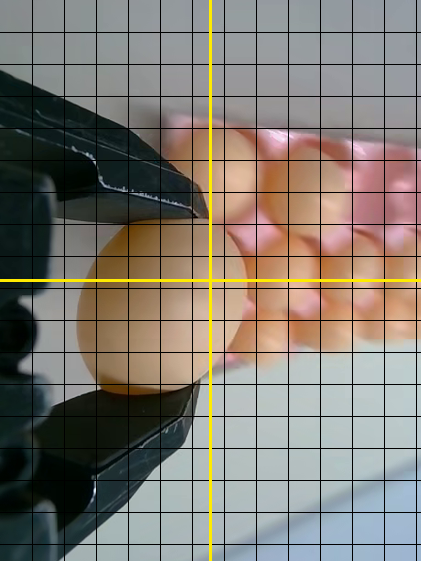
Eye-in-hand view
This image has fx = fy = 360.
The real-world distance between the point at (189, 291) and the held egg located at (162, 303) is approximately 0.007 meters.
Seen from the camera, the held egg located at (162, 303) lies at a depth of 0.080 meters.
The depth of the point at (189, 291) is 0.082 meters.
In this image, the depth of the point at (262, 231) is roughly 0.172 meters.
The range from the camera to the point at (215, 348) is 0.090 meters.
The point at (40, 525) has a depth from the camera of 0.056 meters.
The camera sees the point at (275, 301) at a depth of 0.184 meters.
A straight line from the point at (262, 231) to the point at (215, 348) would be 0.095 meters long.
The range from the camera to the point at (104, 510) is 0.063 meters.
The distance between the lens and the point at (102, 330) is 0.081 meters.
